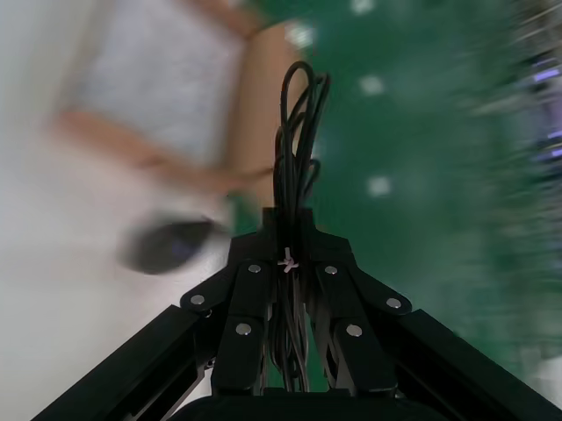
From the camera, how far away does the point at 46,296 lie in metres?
0.308

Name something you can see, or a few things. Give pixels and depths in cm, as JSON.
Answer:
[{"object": "mouse", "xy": [168, 245], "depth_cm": 38.7}]

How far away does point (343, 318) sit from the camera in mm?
93

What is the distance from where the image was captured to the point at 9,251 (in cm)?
29.7

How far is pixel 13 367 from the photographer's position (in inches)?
11.18

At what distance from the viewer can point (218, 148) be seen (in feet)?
1.467

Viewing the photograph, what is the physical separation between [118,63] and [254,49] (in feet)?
0.637

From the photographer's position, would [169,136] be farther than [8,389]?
Yes

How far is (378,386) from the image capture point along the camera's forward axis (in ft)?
0.245

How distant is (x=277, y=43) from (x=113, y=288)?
1.261ft

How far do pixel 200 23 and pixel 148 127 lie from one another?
0.166 metres

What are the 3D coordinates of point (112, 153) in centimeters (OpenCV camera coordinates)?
(-16.2, -5.4, 36.1)

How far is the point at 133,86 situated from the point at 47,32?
88mm

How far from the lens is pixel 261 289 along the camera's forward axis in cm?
10.3

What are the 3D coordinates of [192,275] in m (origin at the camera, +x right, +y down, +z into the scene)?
(-0.093, 0.069, 0.398)

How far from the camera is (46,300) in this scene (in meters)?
0.307

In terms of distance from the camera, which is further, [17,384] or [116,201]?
[116,201]
